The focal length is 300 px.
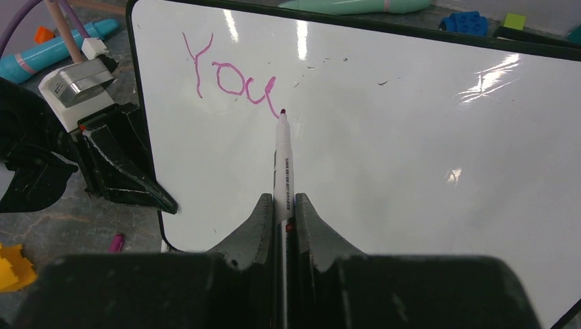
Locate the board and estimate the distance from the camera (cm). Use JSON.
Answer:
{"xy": [397, 157], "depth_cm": 22.9}

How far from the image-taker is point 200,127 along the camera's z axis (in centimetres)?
28.8

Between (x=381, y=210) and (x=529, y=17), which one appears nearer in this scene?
(x=381, y=210)

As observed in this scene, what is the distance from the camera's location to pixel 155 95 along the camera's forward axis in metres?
0.290

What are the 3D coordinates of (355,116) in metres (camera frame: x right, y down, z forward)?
(0.051, -0.038, 0.227)

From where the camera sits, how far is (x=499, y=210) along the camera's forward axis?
217 millimetres

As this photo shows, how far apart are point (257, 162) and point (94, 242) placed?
31.5 cm

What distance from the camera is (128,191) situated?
1.080 feet

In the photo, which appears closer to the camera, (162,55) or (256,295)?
(256,295)

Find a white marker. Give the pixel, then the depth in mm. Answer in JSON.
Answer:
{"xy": [283, 164], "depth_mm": 141}

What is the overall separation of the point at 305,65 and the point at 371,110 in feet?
0.198

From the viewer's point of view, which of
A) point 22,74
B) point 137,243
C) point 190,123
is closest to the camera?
point 190,123

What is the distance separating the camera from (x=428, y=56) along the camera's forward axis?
19.1cm

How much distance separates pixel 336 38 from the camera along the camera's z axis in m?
0.208

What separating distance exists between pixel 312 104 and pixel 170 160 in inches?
7.07

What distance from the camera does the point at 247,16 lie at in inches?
8.81

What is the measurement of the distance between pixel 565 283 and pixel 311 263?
10.46 inches

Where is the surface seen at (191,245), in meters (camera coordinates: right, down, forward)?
(-0.126, 0.103, 0.381)

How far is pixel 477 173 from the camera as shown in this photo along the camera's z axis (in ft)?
0.692
